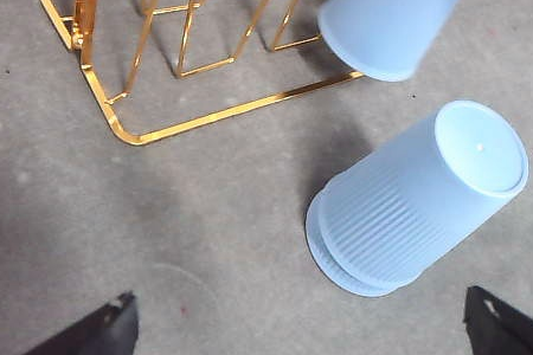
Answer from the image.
How should I move — left/right, up/down — so the gripper aims at the cupholder at (106, 94)? No need to be exact.

Left by 125 mm, up by 1 mm.

